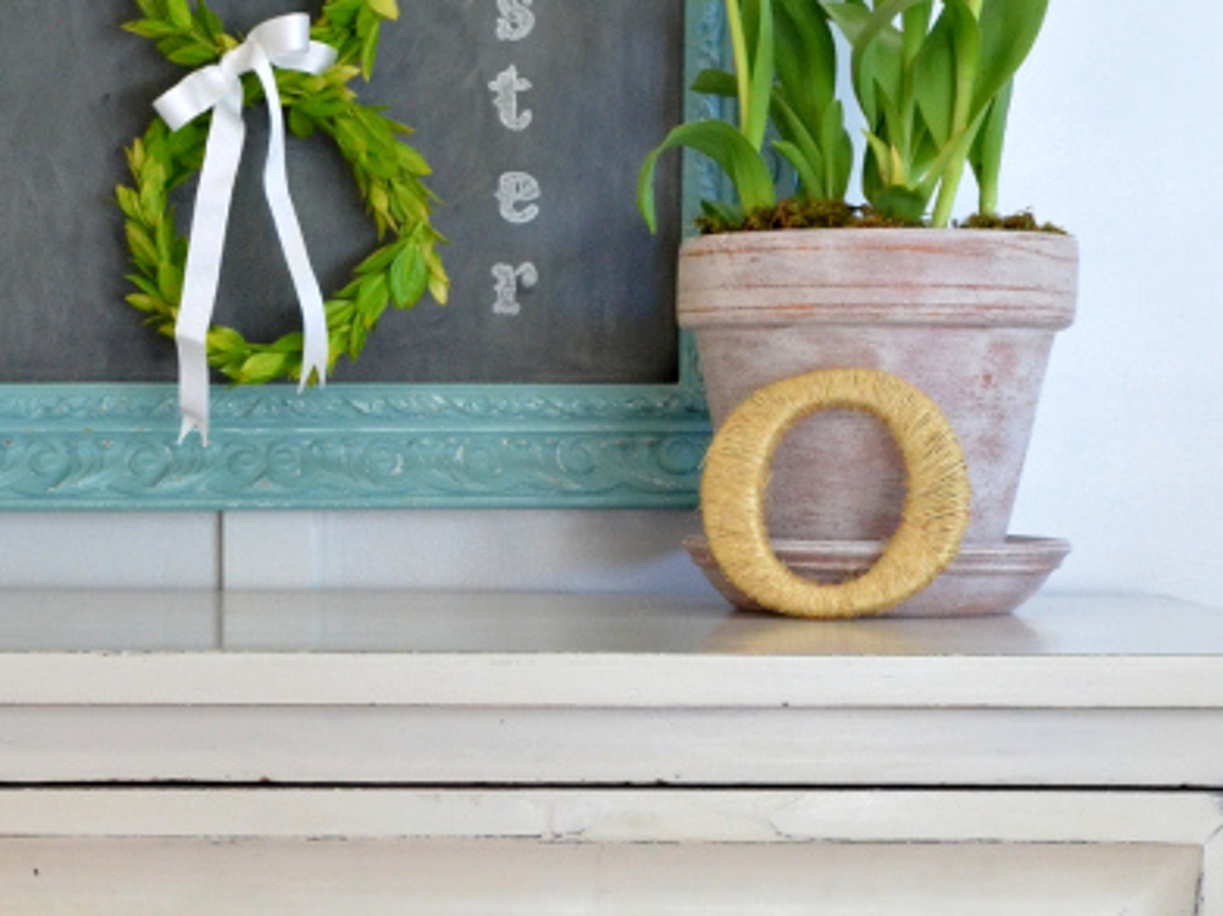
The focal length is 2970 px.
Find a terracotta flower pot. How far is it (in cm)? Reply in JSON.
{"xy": [896, 329], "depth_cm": 146.7}
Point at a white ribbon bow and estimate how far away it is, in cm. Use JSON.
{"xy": [217, 195], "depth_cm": 159.0}
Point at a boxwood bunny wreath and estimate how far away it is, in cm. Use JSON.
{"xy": [348, 17], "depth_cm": 161.4}
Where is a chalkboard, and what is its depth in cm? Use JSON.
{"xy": [42, 76], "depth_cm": 164.5}
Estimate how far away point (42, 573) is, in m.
1.654
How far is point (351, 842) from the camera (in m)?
1.315
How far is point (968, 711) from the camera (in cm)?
131.1
